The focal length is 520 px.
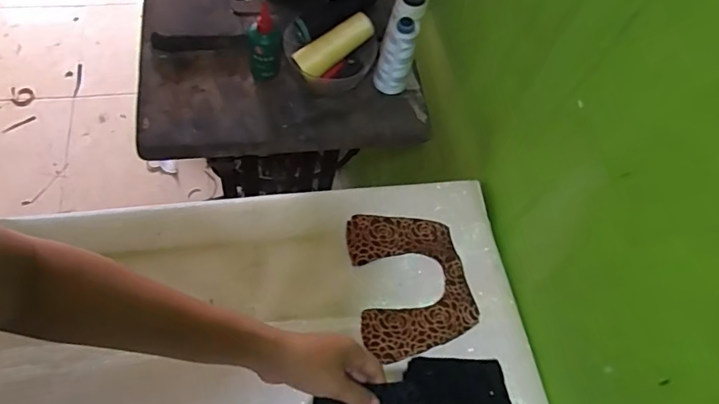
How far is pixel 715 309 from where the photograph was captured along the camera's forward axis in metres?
0.355

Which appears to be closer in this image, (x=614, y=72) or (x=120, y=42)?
(x=614, y=72)

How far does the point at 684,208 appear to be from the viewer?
37.0cm

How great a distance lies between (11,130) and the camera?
4.525 ft

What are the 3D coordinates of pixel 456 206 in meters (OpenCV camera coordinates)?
(0.113, 0.004, 0.629)

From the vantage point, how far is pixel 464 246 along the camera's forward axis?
61.2 centimetres

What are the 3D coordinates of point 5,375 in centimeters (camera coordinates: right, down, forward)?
(-35.1, 17.2, 48.5)

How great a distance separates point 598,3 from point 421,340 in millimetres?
360

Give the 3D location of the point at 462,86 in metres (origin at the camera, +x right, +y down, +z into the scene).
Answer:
(0.139, -0.160, 0.723)

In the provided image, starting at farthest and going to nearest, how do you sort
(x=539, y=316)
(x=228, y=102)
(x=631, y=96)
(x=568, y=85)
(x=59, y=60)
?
(x=59, y=60), (x=228, y=102), (x=539, y=316), (x=568, y=85), (x=631, y=96)

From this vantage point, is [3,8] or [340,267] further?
[3,8]

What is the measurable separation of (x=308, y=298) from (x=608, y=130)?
12.99 inches

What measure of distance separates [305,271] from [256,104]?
246 millimetres

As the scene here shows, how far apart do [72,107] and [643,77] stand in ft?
4.856

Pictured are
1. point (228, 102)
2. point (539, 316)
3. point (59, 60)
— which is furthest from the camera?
point (59, 60)

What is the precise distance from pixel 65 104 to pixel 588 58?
1.437 m

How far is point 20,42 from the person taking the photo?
1.526 m

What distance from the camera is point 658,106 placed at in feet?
1.277

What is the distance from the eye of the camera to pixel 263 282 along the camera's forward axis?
56.4 cm

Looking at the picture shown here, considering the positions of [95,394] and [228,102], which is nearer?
[95,394]

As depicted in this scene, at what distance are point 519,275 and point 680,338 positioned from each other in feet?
0.706

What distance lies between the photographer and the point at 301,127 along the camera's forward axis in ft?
2.228

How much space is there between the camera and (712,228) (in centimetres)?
35.1
